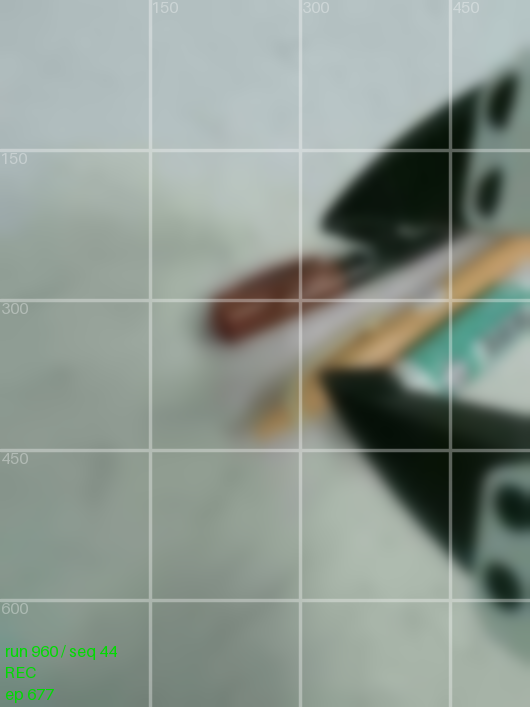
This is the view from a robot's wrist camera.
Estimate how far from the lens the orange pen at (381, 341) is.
About 0.167 metres
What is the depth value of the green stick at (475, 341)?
About 0.174 metres
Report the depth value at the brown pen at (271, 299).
About 0.147 metres
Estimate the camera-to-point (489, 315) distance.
About 0.181 metres
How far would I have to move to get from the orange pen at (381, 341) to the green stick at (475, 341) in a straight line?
About 0.035 metres
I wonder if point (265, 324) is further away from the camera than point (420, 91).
No
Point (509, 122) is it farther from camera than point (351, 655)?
No
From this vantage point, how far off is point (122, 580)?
About 0.134 metres
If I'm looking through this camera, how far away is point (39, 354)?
About 0.129 metres
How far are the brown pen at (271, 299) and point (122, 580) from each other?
About 0.087 metres
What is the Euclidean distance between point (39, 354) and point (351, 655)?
About 0.130 metres
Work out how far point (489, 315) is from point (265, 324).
About 0.088 metres
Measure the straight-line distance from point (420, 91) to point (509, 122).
About 0.123 metres
